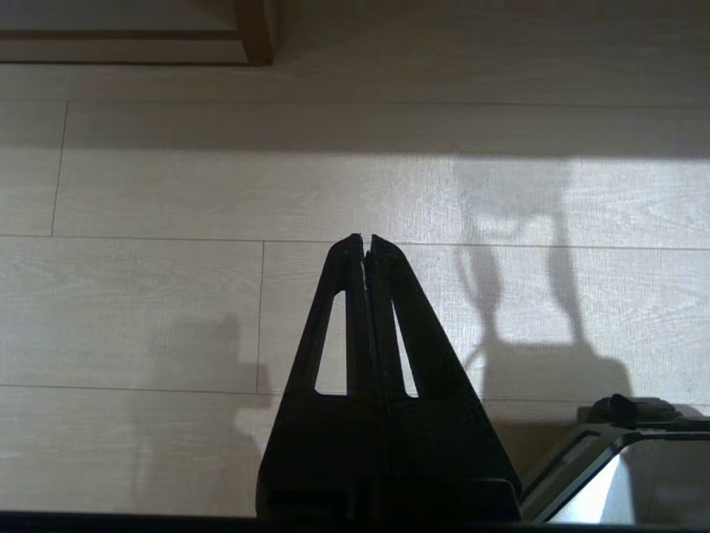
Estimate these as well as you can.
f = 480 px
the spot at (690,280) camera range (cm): 64.2
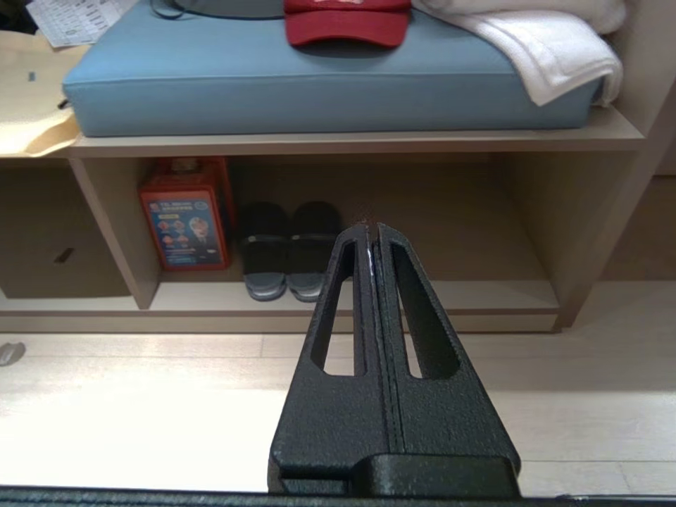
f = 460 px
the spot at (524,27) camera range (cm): 60.6
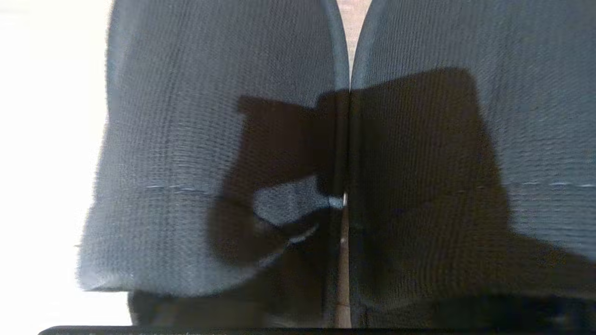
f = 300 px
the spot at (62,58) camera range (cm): 13.9
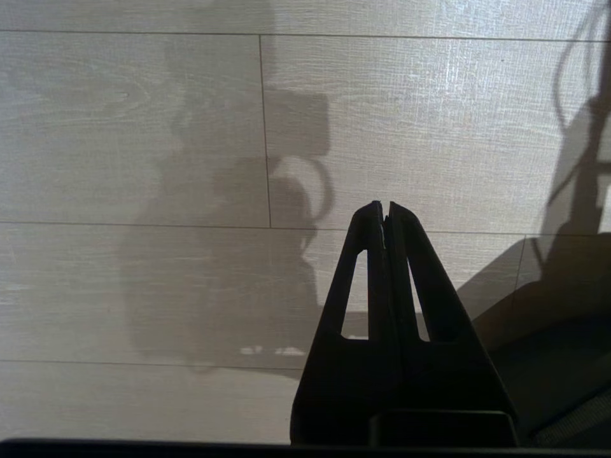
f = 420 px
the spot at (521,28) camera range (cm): 36.0
